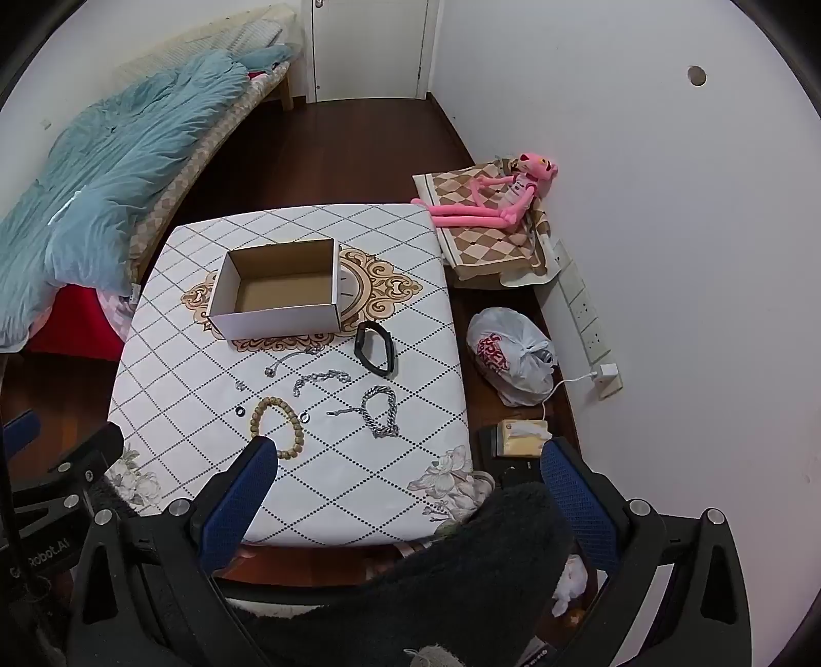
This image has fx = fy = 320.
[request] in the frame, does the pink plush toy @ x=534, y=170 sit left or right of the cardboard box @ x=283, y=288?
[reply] right
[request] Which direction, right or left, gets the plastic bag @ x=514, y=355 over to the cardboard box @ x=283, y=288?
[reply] left
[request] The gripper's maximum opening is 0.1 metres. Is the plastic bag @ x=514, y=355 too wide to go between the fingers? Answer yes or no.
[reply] yes
